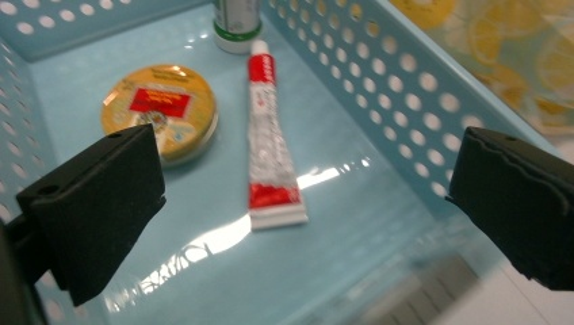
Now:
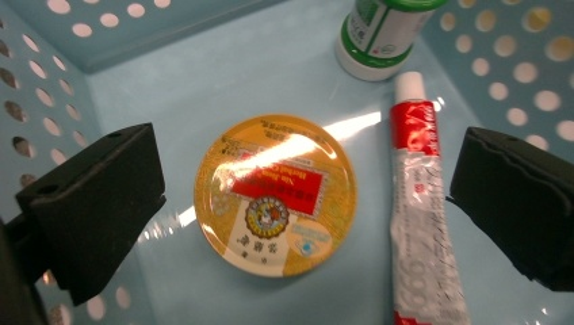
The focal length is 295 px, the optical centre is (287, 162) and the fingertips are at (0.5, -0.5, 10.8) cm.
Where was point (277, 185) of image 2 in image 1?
[160, 104]
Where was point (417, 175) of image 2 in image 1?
[259, 95]
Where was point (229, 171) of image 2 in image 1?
[127, 99]
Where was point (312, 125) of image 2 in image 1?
[185, 69]
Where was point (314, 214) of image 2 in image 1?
[184, 118]
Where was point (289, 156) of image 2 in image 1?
[169, 87]
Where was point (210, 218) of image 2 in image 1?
[111, 126]
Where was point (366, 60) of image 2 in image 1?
[230, 37]
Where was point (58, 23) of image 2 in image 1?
[8, 22]
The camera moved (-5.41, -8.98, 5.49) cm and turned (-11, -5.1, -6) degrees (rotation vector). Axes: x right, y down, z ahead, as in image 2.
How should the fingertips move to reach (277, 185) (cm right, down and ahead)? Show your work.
In image 1: (160, 104)
Lens distortion: small
Corrected for the turn = (160, 104) rotated by (11, 5.1, 6) degrees = (193, 33)
Parallax in y = 33 - 185 = -152 px
Pixels from centre = 33 - 162 = -129 px
Depth = (focal length * move down - pixels from centre * move ahead) / parallax = (295 * (-8.98) - (-129) * 5.49) / (-152) = (-2649.1 - (-708.21)) / (-152) = -1940.89 / (-152) = 12.8 cm
Right of the camera = (x - centre x) * depth / focal length = (277 - 287) * 12.8 / 295 = -0.4 cm
Down from the camera = (y - centre y) * depth / focal length = (185 - 162) * 12.8 / 295 = 1.0 cm
From the fingertips = (right, down, depth) - fingertips = (-0.4, 1.0, 12.8) - (0.5, -0.5, 10.8) = (-0.9, 1.5, 2.0) cm
Is that point where the fingertips would close? no
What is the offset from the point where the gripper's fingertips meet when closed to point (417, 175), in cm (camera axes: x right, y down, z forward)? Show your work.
In image 1: (259, 95)
Lens distortion: small
Corrected for the turn = (259, 95) rotated by (11, 5.1, 6) degrees = (295, 31)
Parallax in y = 31 - 175 = -144 px
Pixels from centre = 31 - 162 = -131 px
Depth = (focal length * move down - pixels from centre * move ahead) / parallax = (295 * (-8.98) - (-131) * 5.49) / (-144) = (-2649.1 - (-719.19)) / (-144) = -1929.91 / (-144) = 13.4 cm
Right of the camera = (x - centre x) * depth / focal length = (417 - 287) * 13.4 / 295 = 5.9 cm
Down from the camera = (y - centre y) * depth / focal length = (175 - 162) * 13.4 / 295 = 0.6 cm
From the fingertips = (right, down, depth) - fingertips = (5.9, 0.6, 13.4) - (0.5, -0.5, 10.8) = (5.4, 1.1, 2.6) cm
Is that point where the fingertips would close? no
